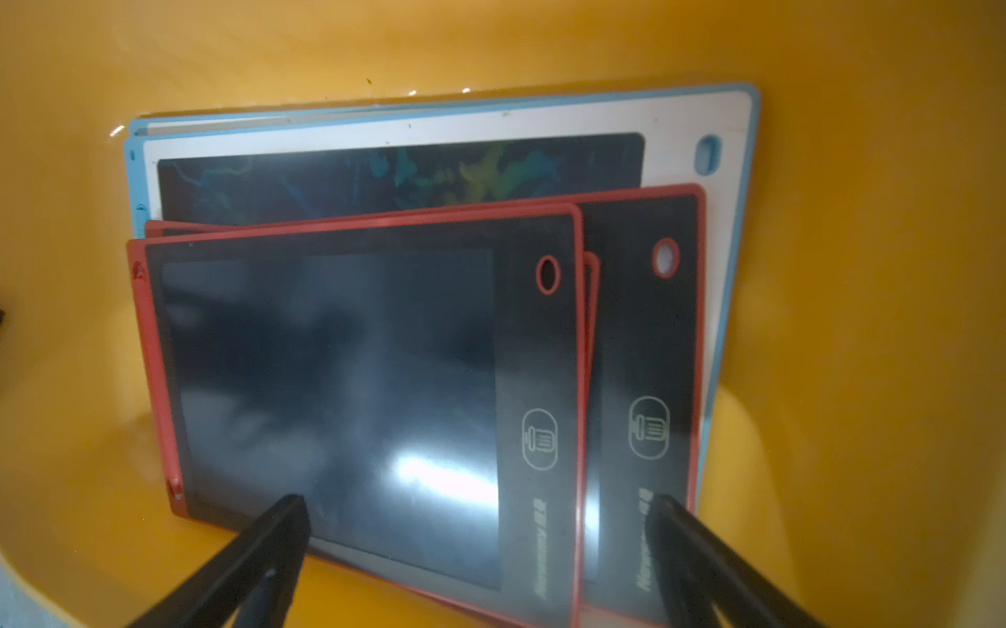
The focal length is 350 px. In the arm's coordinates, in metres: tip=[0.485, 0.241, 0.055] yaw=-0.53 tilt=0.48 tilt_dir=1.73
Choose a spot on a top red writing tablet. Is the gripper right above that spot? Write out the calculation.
Top red writing tablet: at (348, 391)
Going straight down, the gripper lands at: (510, 461)
Error right in the picture ~ -0.066 m
Error up in the picture ~ 0.017 m
Picture right, in the arm's axes = (cos(yaw), sin(yaw)) = (cos(-0.53), sin(-0.53)) = (0.863, -0.506)
Picture up, in the arm's axes = (-sin(yaw), cos(yaw)) = (0.506, 0.863)
Move = error right * picture right + error up * picture up = -0.066 * (0.863, -0.506) + 0.017 * (0.506, 0.863) = (-0.048, 0.048) m
Goal = tip + move = (0.485, 0.241) + (-0.048, 0.048) = (0.437, 0.289) m
Distance to move = sqrt((-0.048)**2 + 0.048**2) = 0.068 m
Lined up (within 0.02 m)? 0.068 >= 0.02, so no
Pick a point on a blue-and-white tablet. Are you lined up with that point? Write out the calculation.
Blue-and-white tablet: at (403, 163)
Going straight down, the gripper lands at: (510, 461)
Error right in the picture ~ -0.041 m
Error up in the picture ~ 0.098 m
Picture right, in the arm's axes = (cos(yaw), sin(yaw)) = (cos(-0.53), sin(-0.53)) = (0.863, -0.506)
Picture up, in the arm's axes = (-sin(yaw), cos(yaw)) = (0.506, 0.863)
Move = error right * picture right + error up * picture up = -0.041 * (0.863, -0.506) + 0.098 * (0.506, 0.863) = (0.014, 0.105) m
Goal = tip + move = (0.485, 0.241) + (0.014, 0.105) = (0.499, 0.346) m
Distance to move = sqrt(0.014**2 + 0.105**2) = 0.106 m
Lined up (within 0.02 m)? 0.106 >= 0.02, so no
